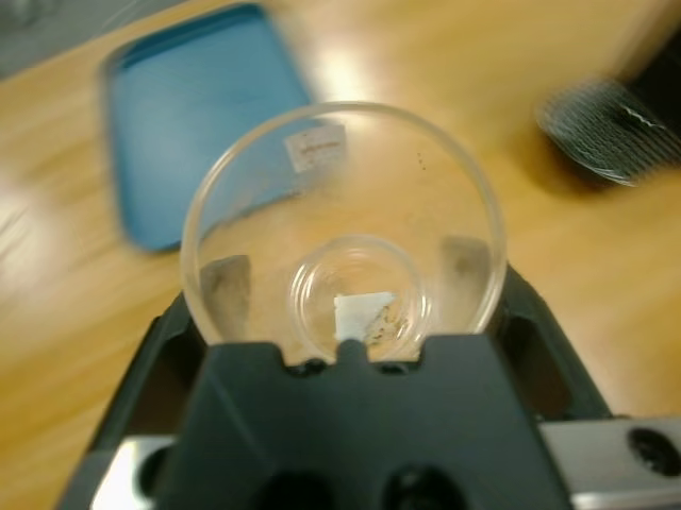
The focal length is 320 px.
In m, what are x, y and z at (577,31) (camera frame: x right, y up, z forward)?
(0.209, 0.222, 0.279)

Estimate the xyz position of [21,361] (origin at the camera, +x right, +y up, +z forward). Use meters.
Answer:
(-0.216, -0.057, 0.204)

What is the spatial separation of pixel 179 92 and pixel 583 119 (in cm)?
32.4

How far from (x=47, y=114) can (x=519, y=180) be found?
416mm

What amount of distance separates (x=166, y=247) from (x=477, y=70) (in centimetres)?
28.8

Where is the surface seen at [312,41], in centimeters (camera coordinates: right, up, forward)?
(-3.3, 21.9, 29.4)

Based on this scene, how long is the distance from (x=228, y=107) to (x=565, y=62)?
289 millimetres

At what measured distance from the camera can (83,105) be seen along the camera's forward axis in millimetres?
285

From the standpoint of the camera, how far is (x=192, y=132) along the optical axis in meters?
0.258

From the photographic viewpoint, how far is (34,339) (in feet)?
0.684

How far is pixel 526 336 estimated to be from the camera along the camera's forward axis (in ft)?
0.267

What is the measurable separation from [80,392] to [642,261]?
36.2 cm

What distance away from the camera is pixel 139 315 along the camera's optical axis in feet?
0.684

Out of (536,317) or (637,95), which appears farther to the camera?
(637,95)

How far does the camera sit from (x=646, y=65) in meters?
0.214

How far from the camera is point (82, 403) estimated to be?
19.1 centimetres

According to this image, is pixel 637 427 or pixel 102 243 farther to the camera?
pixel 102 243

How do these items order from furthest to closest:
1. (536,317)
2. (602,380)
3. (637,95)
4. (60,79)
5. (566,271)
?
(60,79) → (637,95) → (566,271) → (602,380) → (536,317)

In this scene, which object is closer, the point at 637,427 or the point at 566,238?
the point at 637,427

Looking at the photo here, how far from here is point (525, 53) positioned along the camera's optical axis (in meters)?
0.272

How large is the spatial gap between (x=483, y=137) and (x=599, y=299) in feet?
0.456

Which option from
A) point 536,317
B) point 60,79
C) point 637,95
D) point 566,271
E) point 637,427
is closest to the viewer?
point 637,427

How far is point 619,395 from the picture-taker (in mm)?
171
